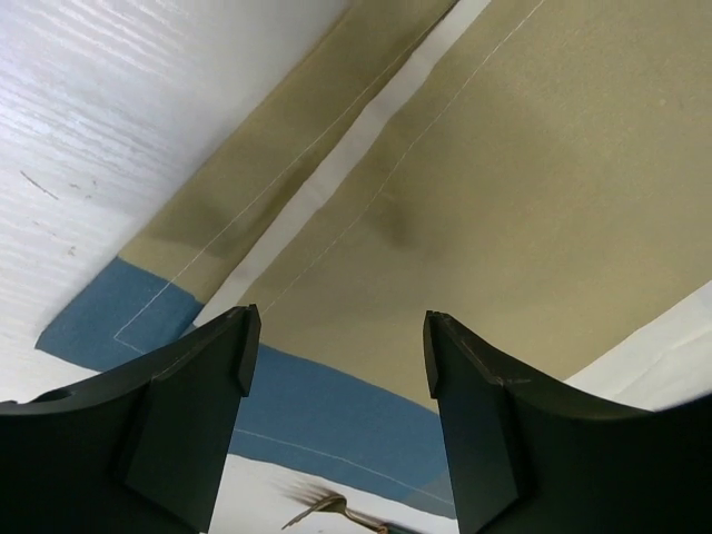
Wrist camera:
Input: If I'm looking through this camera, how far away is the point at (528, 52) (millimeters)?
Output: 131 millimeters
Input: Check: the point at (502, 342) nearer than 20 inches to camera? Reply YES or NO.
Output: YES
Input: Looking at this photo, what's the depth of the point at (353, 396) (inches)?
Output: 8.8 inches
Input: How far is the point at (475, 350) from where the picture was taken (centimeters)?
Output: 10.4 centimeters
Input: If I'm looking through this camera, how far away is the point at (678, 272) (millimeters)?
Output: 208 millimeters
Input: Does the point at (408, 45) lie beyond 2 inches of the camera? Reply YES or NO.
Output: YES
